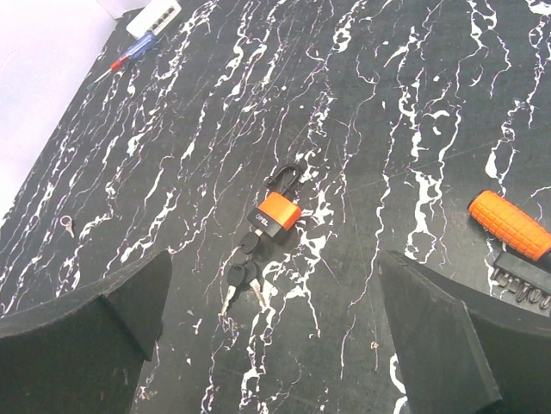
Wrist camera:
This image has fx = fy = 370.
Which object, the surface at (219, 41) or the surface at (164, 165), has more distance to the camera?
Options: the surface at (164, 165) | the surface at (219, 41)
the surface at (219, 41)

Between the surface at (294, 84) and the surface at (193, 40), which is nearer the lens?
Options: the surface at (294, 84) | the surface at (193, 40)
the surface at (294, 84)

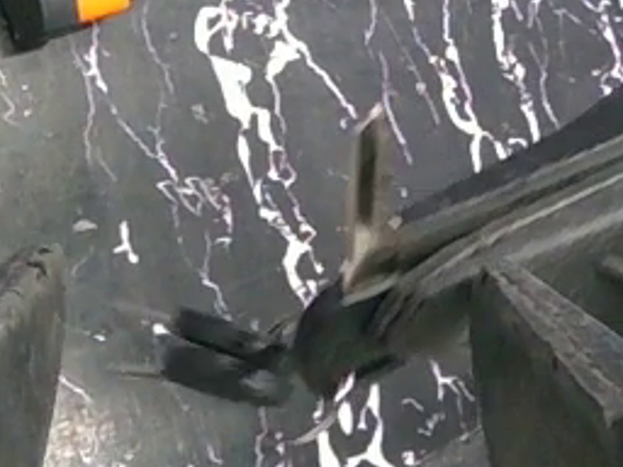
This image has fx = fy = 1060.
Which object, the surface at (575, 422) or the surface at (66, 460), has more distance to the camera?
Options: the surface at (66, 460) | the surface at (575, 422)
the surface at (66, 460)

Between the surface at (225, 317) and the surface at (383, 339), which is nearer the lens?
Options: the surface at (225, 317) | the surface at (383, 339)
the surface at (383, 339)

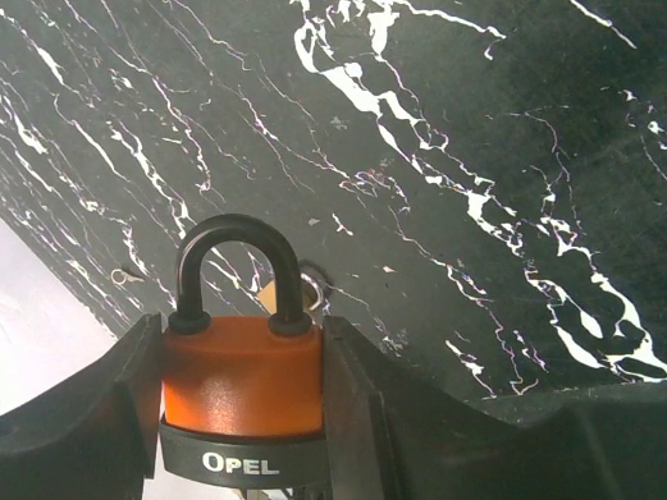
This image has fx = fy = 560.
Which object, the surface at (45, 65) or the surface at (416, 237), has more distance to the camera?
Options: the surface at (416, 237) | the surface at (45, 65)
the surface at (45, 65)

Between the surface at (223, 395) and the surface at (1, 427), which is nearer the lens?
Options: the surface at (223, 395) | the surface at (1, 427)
the surface at (1, 427)

